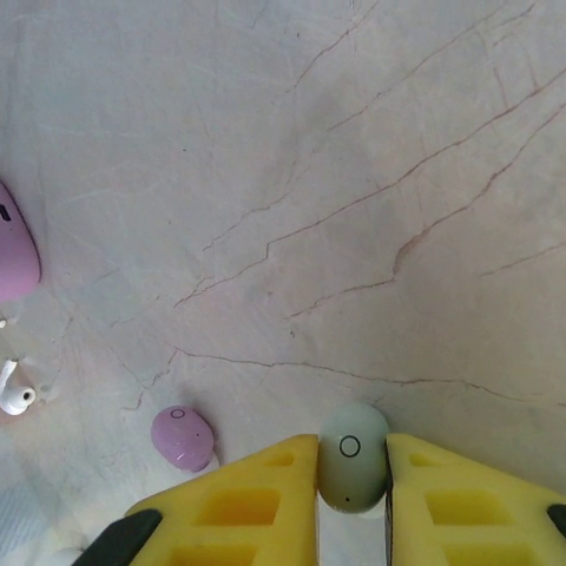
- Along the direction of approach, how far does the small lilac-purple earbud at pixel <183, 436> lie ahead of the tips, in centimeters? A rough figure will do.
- Something like 4 cm.
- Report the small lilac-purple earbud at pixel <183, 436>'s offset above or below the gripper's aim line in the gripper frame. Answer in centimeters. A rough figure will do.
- You'd move 3 cm down.
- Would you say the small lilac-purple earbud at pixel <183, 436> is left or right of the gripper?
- From what I can see, left.
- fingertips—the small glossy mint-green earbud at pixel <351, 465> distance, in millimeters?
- 10 mm from the fingertips.
